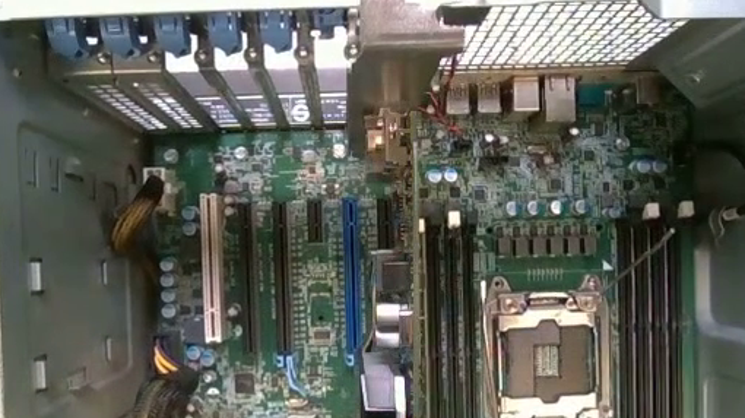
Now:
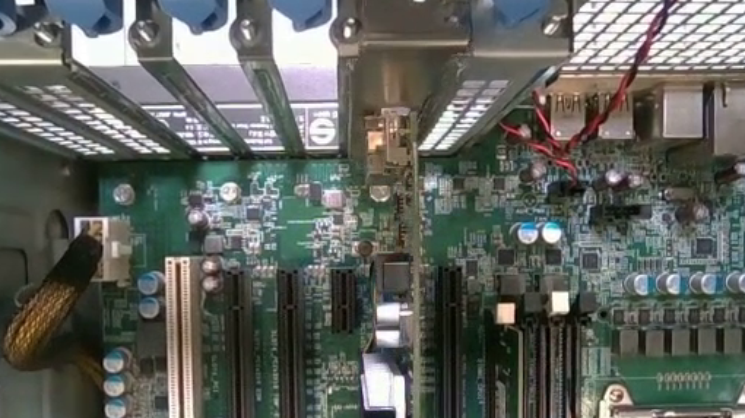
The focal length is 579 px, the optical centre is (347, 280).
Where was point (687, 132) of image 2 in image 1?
[529, 106]
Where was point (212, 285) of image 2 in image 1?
[230, 212]
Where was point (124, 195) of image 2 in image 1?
[172, 156]
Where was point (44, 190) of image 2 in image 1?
[126, 150]
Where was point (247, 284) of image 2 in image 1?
[253, 213]
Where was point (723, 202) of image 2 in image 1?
[568, 154]
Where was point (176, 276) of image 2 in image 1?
[207, 206]
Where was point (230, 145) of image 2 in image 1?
[243, 122]
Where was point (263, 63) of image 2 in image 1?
[260, 69]
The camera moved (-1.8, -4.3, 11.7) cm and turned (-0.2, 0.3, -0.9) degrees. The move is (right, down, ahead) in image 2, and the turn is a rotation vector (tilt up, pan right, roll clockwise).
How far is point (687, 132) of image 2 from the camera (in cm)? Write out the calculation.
Same point in image 1: (529, 106)
Lens distortion: small
With the camera's turn undone = (529, 106) rotated by (0.2, -0.3, 0.9) degrees = (529, 107)
Disparity in x = 529 - 687 = -158 px
Pixels from centre = 529 - 347 = 182 px
Depth = (focal length × move right - pixels from centre × move ahead) / disparity = (579 × (-1.8) - 182 × 11.7) / (-158) = (-1042.2 - 2129.4) / (-158) = -3171.6 / (-158) = 20.1 cm
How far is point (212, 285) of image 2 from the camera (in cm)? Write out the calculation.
Same point in image 1: (230, 212)
Lens distortion: small
With the camera's turn undone = (230, 212) rotated by (0.2, -0.3, 0.9) degrees = (228, 208)
Disparity in y = 208 - 285 = -77 px
Pixels from centre = 208 - 280 = -72 px
Depth = (focal length × move down - pixels from centre × move ahead) / disparity = (579 × (-4.3) - (-72) × 11.7) / (-77) = (-2489.7 - (-842.4)) / (-77) = -1647.3 / (-77) = 21.4 cm
